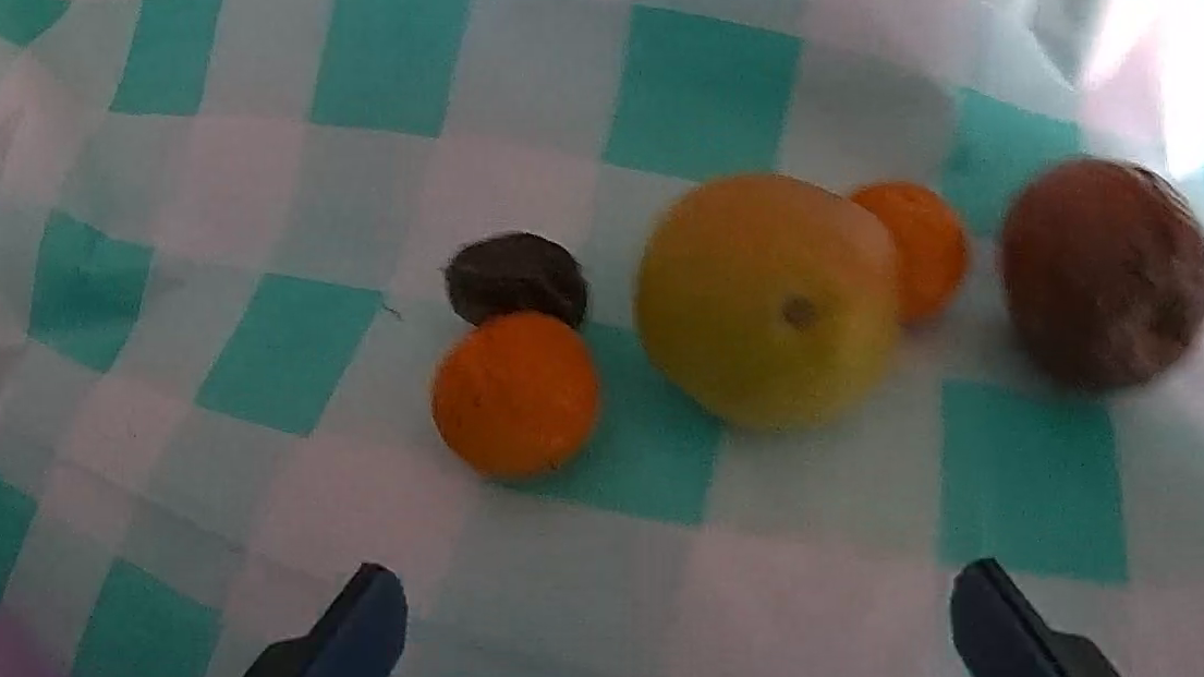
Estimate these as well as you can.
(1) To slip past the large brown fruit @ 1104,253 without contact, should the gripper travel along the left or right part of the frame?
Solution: Left
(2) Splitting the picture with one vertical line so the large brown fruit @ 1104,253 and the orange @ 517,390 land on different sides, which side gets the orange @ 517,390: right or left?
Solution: Left
